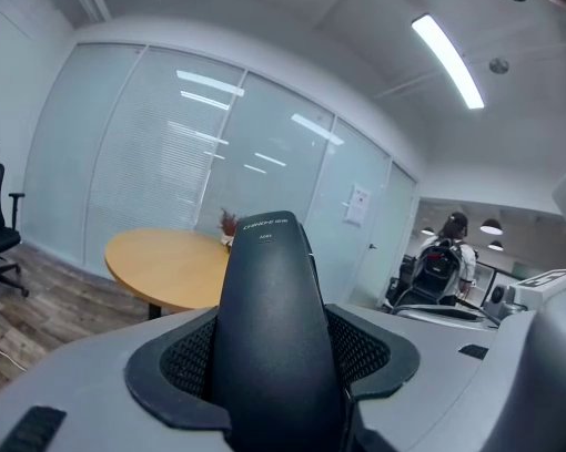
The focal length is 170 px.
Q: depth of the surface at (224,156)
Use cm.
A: 133
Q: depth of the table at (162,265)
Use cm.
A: 58
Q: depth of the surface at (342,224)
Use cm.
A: 198
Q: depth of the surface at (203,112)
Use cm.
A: 117
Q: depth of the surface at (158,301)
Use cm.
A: 39
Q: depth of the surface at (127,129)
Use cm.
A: 94
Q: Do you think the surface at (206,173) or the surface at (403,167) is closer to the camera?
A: surface at (206,173)
